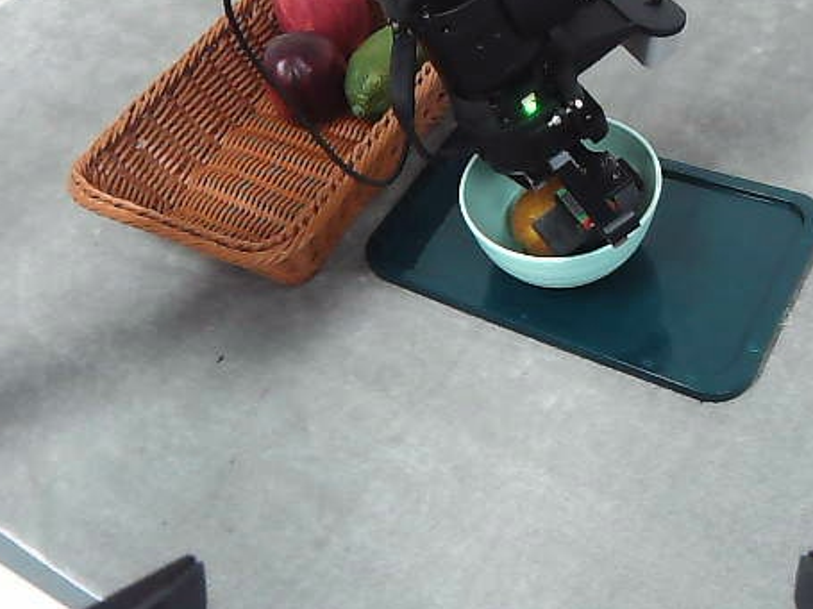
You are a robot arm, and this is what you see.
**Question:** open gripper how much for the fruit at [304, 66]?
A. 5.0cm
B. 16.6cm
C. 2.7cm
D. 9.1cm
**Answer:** A

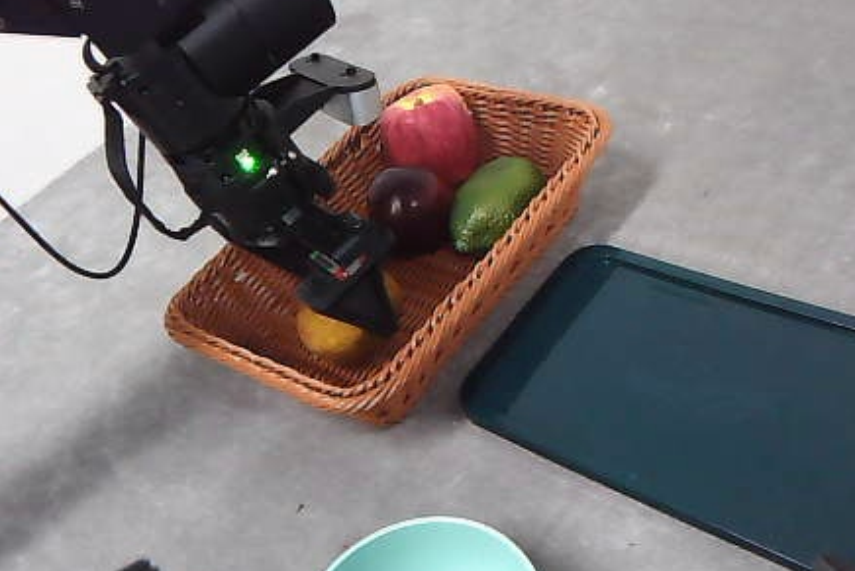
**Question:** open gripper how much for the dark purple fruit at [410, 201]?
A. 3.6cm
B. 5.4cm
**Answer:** B

